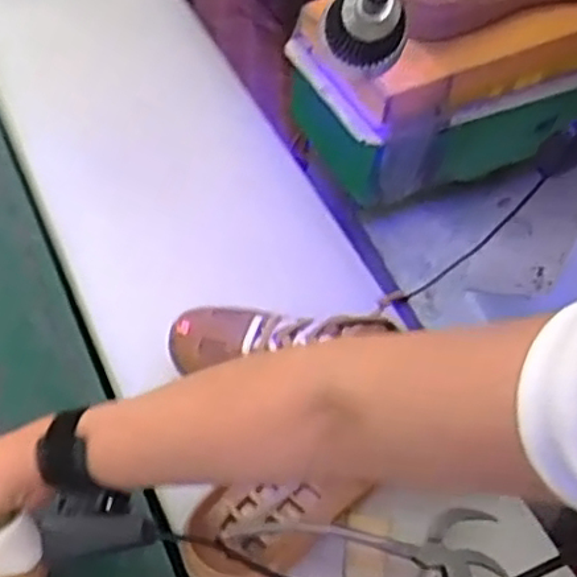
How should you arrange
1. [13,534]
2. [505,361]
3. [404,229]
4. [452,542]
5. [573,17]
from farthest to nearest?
1. [404,229]
2. [573,17]
3. [452,542]
4. [13,534]
5. [505,361]

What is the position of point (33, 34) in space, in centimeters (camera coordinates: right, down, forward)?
(-28.3, -27.9, 91.6)

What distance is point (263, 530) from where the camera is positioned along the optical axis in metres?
0.551

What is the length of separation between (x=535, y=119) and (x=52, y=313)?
51.1 centimetres

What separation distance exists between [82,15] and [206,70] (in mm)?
174

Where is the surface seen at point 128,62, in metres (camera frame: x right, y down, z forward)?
(-0.168, -0.233, 0.870)

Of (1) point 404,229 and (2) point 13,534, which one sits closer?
(2) point 13,534

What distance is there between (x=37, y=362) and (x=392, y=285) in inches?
14.84

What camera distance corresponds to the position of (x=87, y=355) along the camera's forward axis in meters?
0.697

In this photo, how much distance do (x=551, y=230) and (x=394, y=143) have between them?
0.921 ft

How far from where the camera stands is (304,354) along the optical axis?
0.432 meters

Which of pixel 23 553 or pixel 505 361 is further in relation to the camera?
pixel 23 553

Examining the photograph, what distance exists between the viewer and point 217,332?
0.619m

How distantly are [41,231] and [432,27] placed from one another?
409 mm

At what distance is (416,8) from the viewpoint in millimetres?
759

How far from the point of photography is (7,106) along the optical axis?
0.896 m

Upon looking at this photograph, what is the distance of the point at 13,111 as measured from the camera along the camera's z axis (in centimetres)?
88.8

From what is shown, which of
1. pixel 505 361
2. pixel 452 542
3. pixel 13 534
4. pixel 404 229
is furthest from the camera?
pixel 404 229

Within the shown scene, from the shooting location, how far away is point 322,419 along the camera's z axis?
0.425 metres

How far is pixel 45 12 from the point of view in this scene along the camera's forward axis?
94.1 centimetres

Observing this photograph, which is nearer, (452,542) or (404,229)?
(452,542)

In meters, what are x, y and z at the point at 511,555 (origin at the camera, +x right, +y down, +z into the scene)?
(0.153, 0.185, 0.569)

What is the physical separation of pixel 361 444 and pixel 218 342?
0.214 metres
